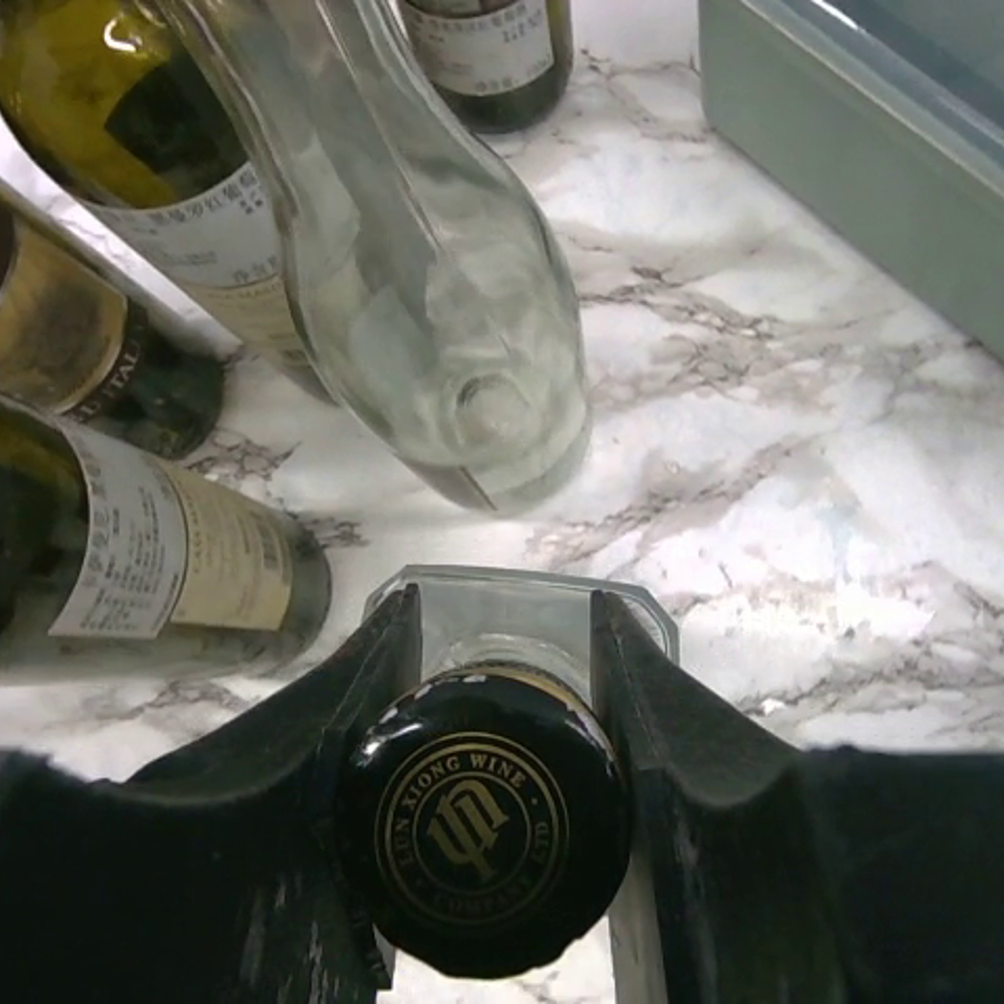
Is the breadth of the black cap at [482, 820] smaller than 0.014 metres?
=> No.
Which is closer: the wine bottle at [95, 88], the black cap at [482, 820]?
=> The black cap.
